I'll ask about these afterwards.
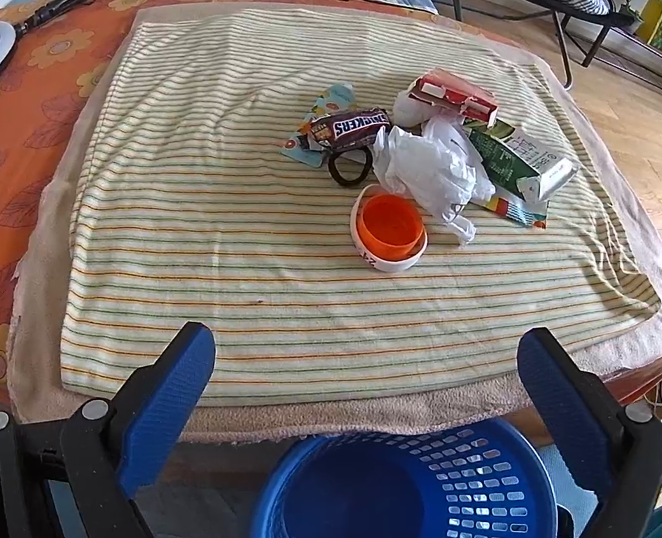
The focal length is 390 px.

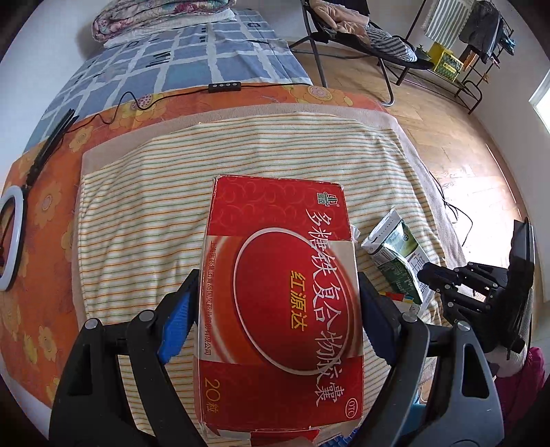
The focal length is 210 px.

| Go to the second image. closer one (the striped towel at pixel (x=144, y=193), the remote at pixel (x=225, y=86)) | The striped towel. |
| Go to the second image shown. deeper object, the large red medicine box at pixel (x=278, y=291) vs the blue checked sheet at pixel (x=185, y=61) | The blue checked sheet. |
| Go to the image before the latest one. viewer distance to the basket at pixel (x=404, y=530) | 449mm. |
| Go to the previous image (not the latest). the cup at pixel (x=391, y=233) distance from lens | 278mm. |
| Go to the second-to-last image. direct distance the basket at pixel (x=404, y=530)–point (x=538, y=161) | 492mm. |
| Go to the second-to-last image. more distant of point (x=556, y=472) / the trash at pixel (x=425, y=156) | Point (x=556, y=472). |
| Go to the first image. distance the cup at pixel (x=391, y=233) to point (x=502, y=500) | 289mm. |
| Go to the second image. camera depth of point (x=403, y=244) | 235mm. |
